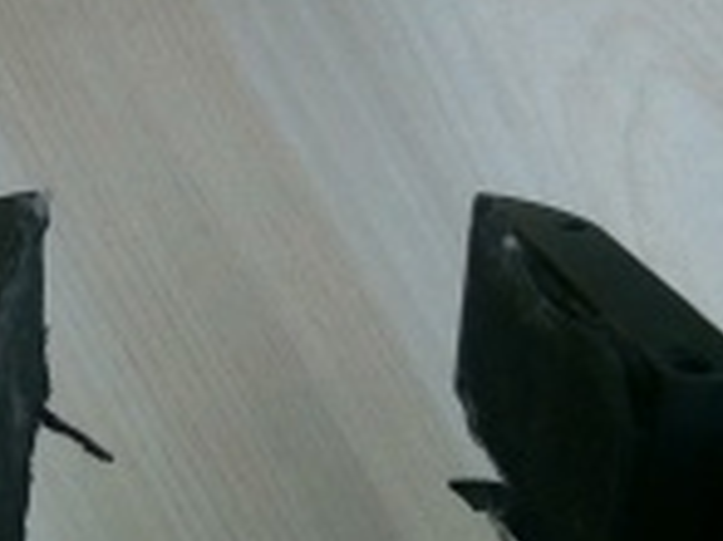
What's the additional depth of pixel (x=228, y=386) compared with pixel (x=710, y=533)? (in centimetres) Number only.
11.3
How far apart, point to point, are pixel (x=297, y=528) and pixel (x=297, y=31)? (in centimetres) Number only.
9.0
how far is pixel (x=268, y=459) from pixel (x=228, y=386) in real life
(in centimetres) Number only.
1.5
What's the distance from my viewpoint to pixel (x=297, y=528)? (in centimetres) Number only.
19.4
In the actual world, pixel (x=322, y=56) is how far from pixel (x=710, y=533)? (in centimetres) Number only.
13.7
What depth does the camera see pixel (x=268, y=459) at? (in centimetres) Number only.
19.3
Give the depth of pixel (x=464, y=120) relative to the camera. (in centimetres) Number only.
20.5
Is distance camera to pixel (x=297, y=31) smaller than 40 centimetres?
yes
